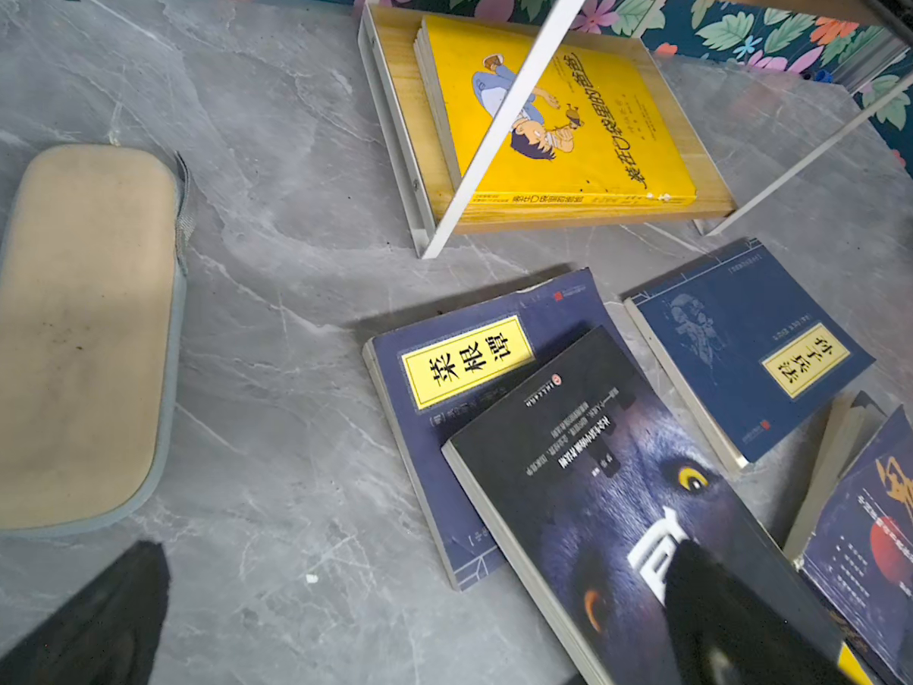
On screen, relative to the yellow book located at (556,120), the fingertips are lower.
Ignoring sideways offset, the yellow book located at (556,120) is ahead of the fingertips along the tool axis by 337 millimetres.
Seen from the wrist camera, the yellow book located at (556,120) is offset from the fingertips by 110 millimetres right.
